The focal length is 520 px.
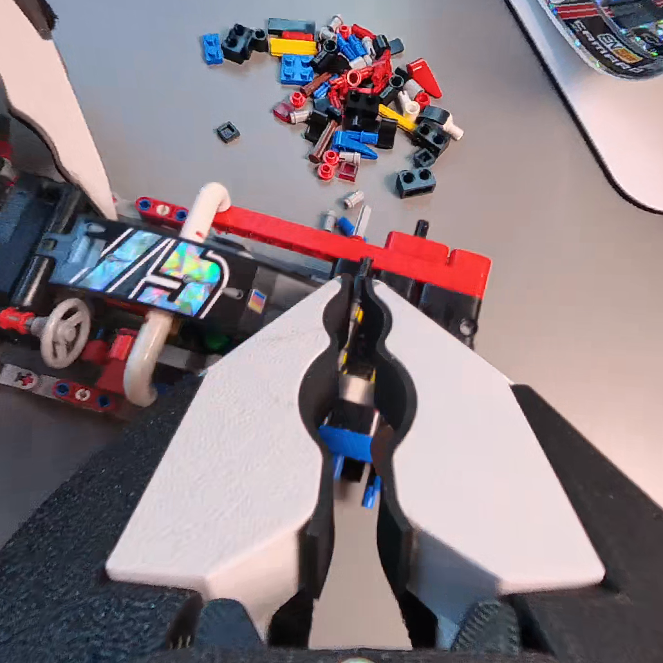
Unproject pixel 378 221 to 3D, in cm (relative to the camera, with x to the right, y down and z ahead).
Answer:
(2.3, -5.1, 24.2)

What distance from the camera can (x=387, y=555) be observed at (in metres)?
0.185

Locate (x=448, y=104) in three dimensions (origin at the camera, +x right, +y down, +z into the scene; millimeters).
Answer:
(61, -116, 261)

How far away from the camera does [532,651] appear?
2.26 inches

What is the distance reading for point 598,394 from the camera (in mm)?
219

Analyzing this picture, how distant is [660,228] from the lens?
24.2 cm

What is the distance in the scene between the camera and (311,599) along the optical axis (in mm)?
196

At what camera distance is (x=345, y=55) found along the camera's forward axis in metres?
0.264

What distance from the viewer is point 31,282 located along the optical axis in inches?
6.40

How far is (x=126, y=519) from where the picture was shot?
72 millimetres

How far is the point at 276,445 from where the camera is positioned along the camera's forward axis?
8.3 cm

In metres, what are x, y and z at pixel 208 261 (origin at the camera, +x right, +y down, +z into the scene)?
(-0.036, -0.021, 0.160)
